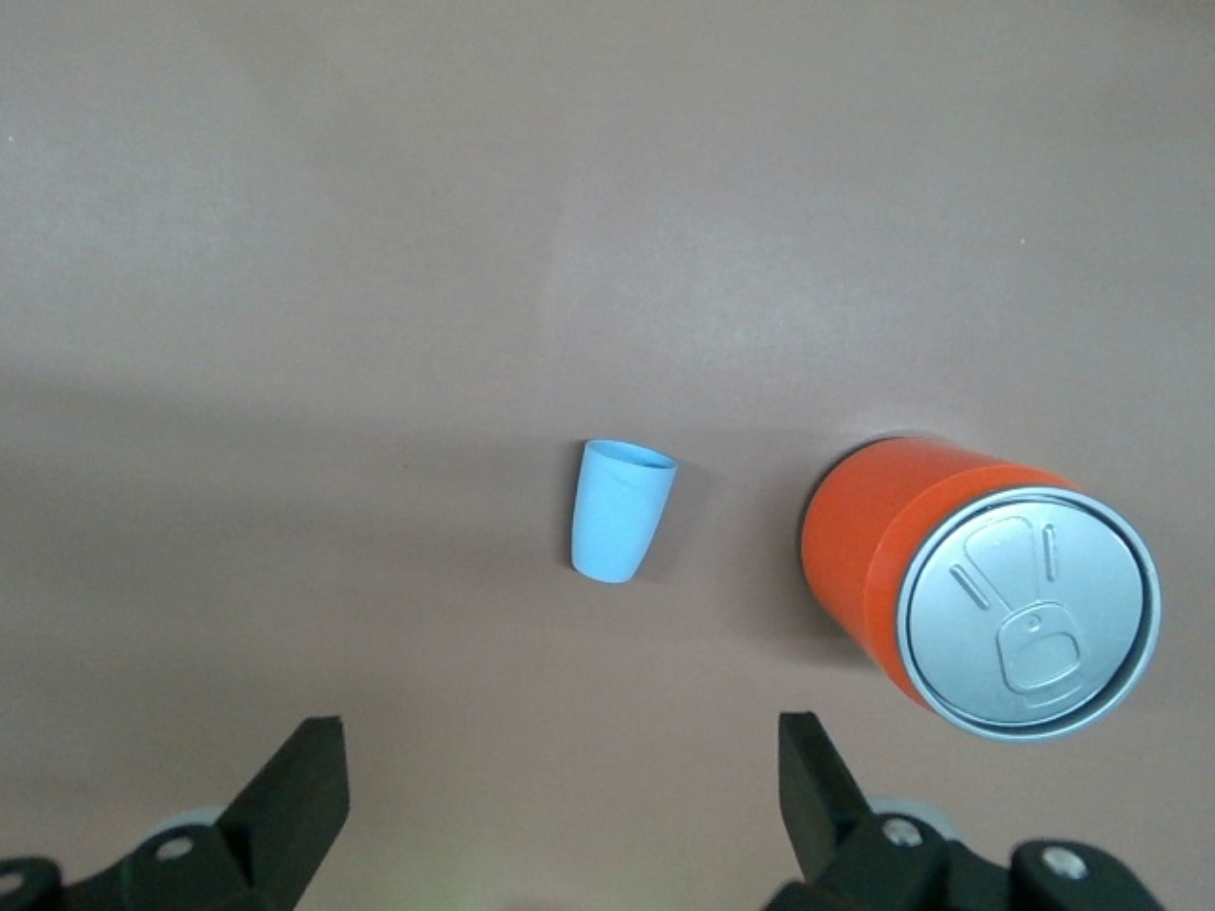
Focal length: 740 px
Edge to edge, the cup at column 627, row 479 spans 7 cm.
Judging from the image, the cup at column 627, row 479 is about 12 cm long.
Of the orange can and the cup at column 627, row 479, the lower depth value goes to the orange can.
